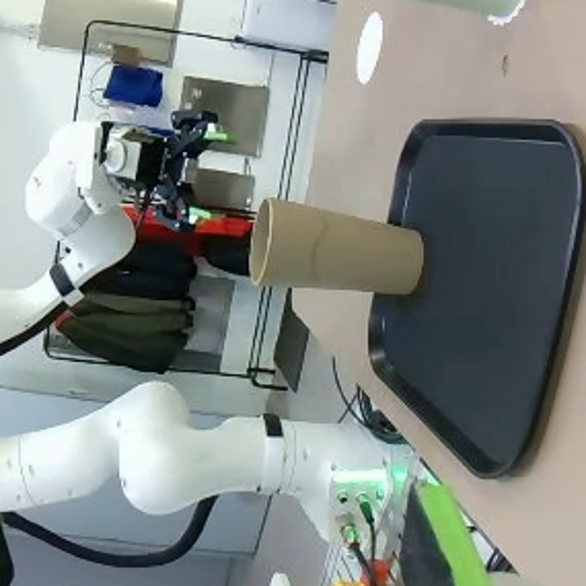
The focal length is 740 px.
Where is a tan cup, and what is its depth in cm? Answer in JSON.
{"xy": [301, 247], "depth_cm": 66.8}
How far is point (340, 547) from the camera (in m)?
1.106
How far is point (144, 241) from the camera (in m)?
4.130
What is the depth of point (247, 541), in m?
4.505
